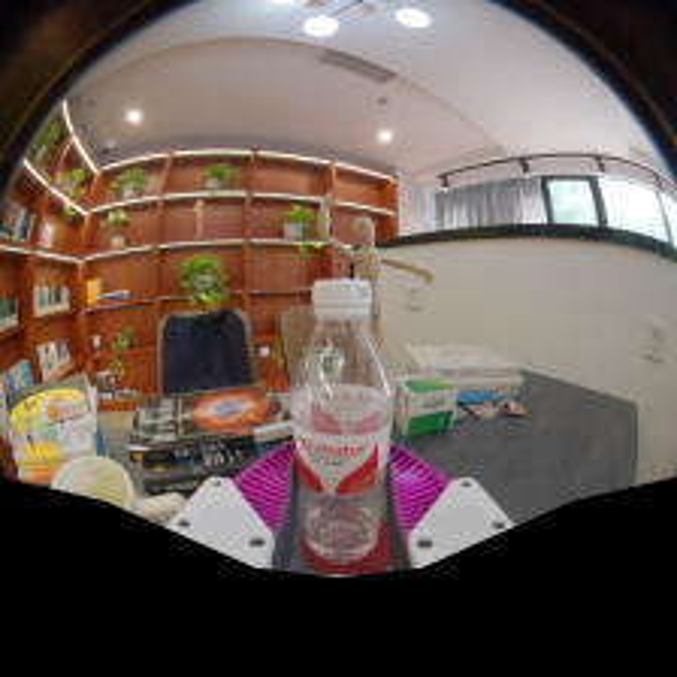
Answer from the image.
Guess how far the spot at (533, 246) is from the lens. The spot at (533, 246) appears at a camera distance of 0.56m.
nearer the camera? the spot at (500, 179) or the spot at (131, 318) Between the spot at (500, 179) and the spot at (131, 318), the one that comes first in depth is the spot at (131, 318).
Please tell me the depth of the spot at (258, 276) as seen from the camera. The z-distance from the camera to the spot at (258, 276) is 2.21m.
Depth estimate for the spot at (479, 188), please. In camera coordinates, the spot at (479, 188) has a depth of 2.34m.
Report the depth value at the spot at (294, 207). The z-distance from the camera to the spot at (294, 207) is 2.04m.
Checking: how far is the spot at (258, 276) from the spot at (288, 231)? The spot at (258, 276) and the spot at (288, 231) are 0.48m apart.
Camera-to-spot at (288, 231) range? The spot at (288, 231) sits 2.13m from the camera.
